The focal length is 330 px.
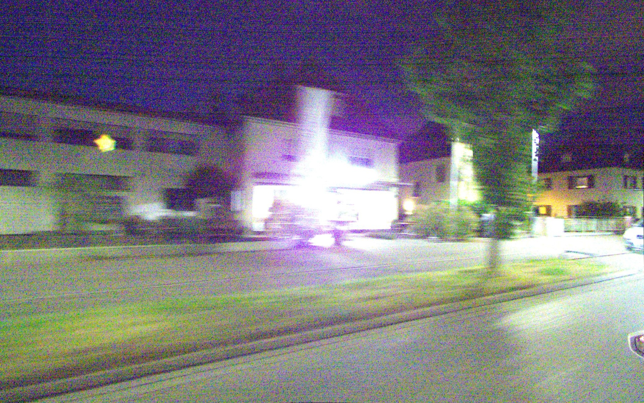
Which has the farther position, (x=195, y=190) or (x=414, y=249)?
(x=195, y=190)

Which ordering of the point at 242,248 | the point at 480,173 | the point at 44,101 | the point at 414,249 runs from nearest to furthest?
the point at 480,173
the point at 242,248
the point at 414,249
the point at 44,101

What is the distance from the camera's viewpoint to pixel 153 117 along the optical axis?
702 inches

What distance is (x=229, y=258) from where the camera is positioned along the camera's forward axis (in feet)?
28.7

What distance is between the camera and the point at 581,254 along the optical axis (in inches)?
440

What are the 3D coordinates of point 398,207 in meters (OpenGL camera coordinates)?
(6.90, -0.27, -30.75)

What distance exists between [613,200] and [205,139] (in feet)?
115

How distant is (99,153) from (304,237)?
39.8 feet

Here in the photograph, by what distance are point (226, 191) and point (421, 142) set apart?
20193 mm

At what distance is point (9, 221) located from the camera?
15.2 metres

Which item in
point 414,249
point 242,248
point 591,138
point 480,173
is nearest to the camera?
point 480,173

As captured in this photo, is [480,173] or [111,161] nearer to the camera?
[480,173]

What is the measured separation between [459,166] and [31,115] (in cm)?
2092

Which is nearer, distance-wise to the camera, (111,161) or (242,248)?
(242,248)

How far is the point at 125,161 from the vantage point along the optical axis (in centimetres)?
1715

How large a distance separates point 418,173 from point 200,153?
18.1 meters

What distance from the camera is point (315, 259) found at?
891cm

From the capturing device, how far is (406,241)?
45.1ft

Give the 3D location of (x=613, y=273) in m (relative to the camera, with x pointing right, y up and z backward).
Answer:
(7.17, -1.66, -8.18)

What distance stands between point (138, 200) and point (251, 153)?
6541mm

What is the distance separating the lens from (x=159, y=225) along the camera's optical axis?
1788 centimetres

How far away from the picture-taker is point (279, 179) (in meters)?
17.5

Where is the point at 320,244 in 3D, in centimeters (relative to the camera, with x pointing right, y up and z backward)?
(-13, -142, -1204)
